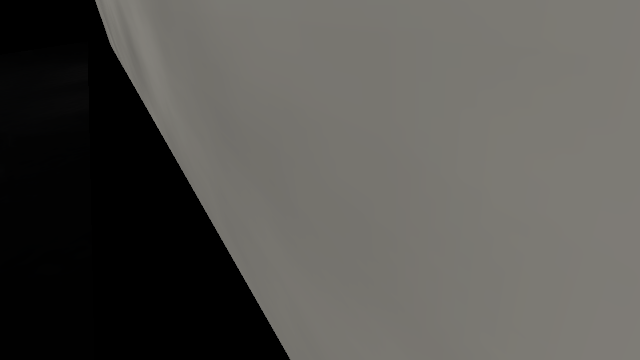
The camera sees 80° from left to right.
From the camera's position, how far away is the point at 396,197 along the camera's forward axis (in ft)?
0.647

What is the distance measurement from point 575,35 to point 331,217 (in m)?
0.202

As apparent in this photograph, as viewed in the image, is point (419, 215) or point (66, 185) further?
point (66, 185)

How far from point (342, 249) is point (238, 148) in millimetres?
243

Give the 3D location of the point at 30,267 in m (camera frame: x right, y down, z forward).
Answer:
(-0.587, 0.177, 0.771)

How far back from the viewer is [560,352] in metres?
0.136

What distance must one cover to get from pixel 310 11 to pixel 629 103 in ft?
0.540

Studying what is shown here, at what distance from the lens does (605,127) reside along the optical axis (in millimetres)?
100

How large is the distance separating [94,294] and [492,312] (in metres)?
0.733

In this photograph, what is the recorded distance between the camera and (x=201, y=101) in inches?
23.43

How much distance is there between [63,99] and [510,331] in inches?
99.79

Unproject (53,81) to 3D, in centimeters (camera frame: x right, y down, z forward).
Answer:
(-187.3, -69.2, 267.4)

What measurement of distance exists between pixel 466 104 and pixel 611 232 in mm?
60

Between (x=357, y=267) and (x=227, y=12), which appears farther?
(x=227, y=12)

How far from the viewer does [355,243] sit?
25.9 centimetres

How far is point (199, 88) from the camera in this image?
57.6 cm

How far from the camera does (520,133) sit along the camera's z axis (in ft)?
0.402

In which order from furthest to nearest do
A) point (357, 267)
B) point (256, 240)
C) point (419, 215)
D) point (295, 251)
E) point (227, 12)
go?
point (256, 240) > point (295, 251) > point (227, 12) > point (357, 267) > point (419, 215)

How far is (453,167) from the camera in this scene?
0.505ft

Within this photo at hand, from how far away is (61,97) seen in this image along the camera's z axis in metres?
2.177

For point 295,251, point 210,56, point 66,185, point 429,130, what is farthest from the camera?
point 66,185

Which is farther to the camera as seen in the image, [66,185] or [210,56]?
[66,185]

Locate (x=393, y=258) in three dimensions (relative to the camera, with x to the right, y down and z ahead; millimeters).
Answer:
(42, 45, 220)
